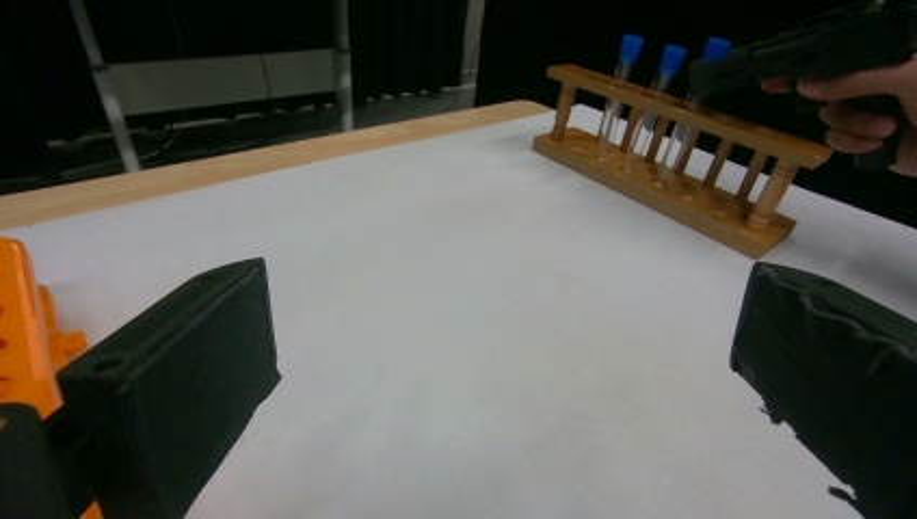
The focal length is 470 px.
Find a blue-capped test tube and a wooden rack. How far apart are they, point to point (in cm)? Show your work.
Blue-capped test tube: at (632, 42), depth ≈ 38.7 cm
Wooden rack: at (742, 221), depth ≈ 37.9 cm
Gap across the image ≈ 17.3 cm
Depth gap = 38.7 − 37.9 = 0.8 cm
Straight-line distance = √(gap across the image² + depth gap²) = √(17.3² + 0.8²) = 17.3 cm
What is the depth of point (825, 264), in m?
0.365
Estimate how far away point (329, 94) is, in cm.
220.4
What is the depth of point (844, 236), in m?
0.405
